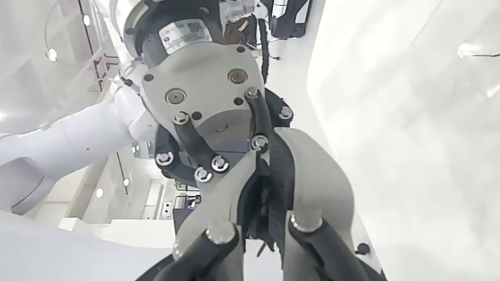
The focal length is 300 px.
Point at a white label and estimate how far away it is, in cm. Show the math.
Pixel: (177, 34)
Edges: (161, 41), (206, 28)
Size in pixels = sqrt((206 - 161)^2 + (41 - 28)^2) = 47 px
Actual size ≈ 3.0 cm
Distance from the camera = focal length * actual size / size in pixels = 300 * 3.0 / 47 = 19.1 cm
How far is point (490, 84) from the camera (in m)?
0.216
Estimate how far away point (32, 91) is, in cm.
569.4
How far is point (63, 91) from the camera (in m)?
6.303
